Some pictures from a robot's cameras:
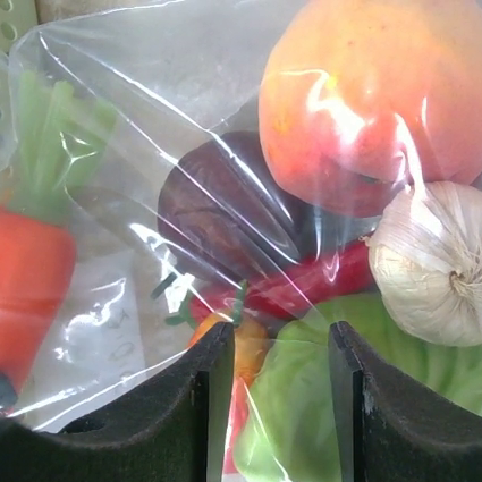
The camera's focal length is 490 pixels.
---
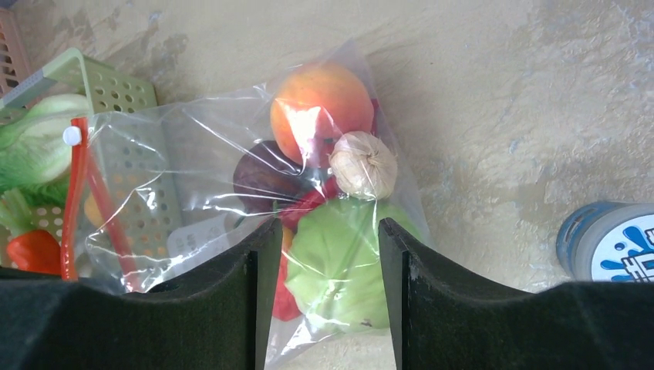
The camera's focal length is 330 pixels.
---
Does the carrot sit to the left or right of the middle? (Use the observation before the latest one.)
Left
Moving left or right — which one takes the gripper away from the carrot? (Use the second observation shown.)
Right
